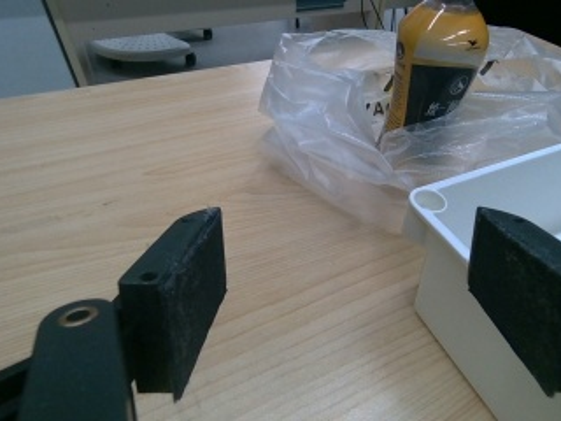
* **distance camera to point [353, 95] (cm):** 26.9
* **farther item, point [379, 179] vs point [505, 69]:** point [505, 69]
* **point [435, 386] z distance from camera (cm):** 19.5
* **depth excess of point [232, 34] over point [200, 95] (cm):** 170.8
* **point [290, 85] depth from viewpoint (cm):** 26.1
